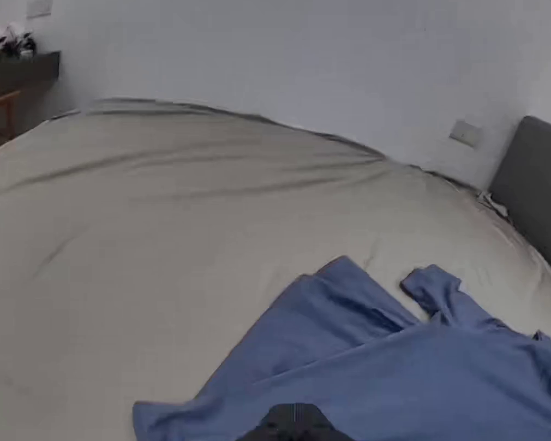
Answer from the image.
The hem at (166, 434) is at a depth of 247 millimetres.
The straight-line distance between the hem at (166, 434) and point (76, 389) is 117 millimetres.
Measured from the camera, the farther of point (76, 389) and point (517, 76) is point (517, 76).
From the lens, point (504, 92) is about 1153 millimetres away.
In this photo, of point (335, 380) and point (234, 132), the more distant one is point (234, 132).
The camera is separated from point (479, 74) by 1136 millimetres.
